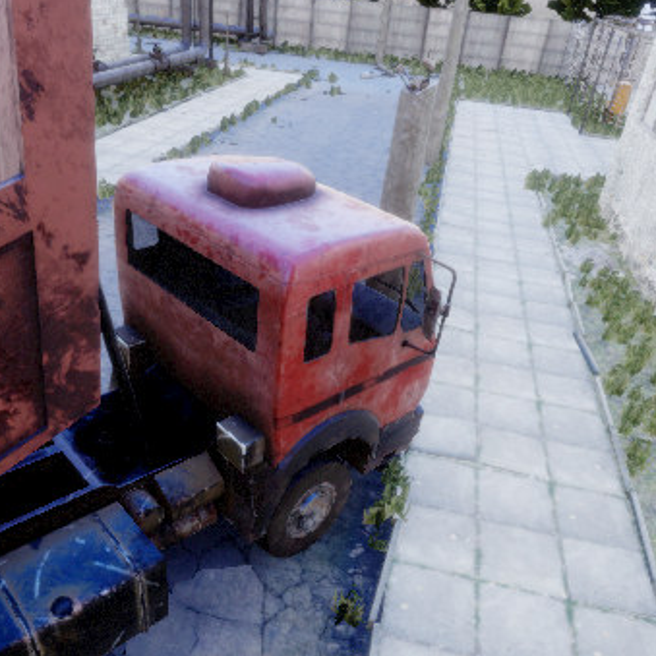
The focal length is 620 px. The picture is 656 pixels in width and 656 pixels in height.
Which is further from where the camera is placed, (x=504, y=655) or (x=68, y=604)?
(x=504, y=655)

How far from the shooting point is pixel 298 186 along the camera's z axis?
19.5 feet

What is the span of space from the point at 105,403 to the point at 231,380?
1.65 m

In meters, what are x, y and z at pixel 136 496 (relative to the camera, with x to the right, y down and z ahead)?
(-1.76, 1.56, 5.48)

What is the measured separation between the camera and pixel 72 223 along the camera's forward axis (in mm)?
3265

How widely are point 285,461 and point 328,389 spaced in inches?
30.9

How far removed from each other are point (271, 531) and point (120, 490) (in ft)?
5.45

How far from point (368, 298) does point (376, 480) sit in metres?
2.67

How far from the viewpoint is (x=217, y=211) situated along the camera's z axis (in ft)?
18.4

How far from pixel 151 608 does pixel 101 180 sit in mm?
15245

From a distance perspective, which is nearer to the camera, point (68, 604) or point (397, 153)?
point (68, 604)

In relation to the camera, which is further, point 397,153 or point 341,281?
point 397,153

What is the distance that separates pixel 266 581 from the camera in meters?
6.56

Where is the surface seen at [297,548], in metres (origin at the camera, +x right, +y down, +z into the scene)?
(-0.36, 2.51, 6.79)

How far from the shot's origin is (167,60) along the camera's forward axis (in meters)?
31.3

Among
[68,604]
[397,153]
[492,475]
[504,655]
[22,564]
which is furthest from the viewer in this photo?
[492,475]

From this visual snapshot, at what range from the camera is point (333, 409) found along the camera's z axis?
5949 mm

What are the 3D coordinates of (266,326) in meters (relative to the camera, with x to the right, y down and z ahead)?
(-0.53, 0.00, 5.13)

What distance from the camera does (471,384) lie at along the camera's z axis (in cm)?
1055

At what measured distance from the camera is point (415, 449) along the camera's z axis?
8830 millimetres

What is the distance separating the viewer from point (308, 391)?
18.2ft

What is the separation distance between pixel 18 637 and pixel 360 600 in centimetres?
322

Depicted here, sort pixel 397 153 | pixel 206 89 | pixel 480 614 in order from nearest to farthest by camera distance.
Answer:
pixel 480 614 → pixel 397 153 → pixel 206 89
